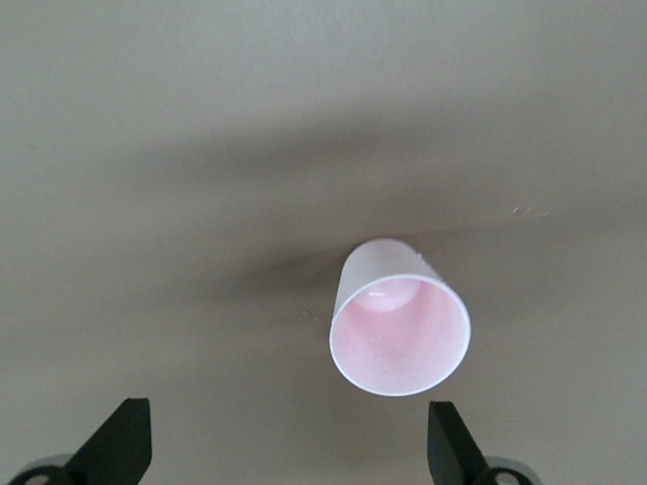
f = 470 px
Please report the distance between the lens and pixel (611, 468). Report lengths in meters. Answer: Depth: 0.395 m.
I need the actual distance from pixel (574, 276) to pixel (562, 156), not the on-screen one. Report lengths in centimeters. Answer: Roughly 8.9 cm.
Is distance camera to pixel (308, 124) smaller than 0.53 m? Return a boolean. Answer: true
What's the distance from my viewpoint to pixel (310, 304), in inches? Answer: Pixel (310, 304) sits about 13.2 in away.
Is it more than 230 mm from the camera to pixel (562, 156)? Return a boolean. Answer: true
